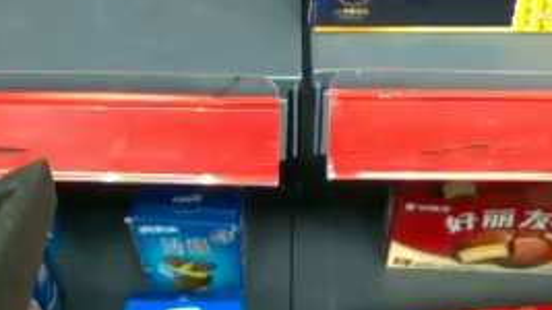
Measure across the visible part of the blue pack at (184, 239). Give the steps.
Real size ≈ 9.0 cm
Opposite edges: (135, 239), (242, 239)
Size in pixels = 242 - 135 = 107 px
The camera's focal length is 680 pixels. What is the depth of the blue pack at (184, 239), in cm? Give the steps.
Depth = focal length · real size / size in pixels = 680 · 9.0 / 107 = 57.2 cm
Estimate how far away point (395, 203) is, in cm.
59.4
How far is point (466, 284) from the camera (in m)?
0.634
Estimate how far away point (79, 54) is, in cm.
27.3
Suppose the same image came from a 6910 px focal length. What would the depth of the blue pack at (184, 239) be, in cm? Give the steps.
Depth = focal length · real size / size in pixels = 6910 · 9.0 / 107 = 581.2 cm
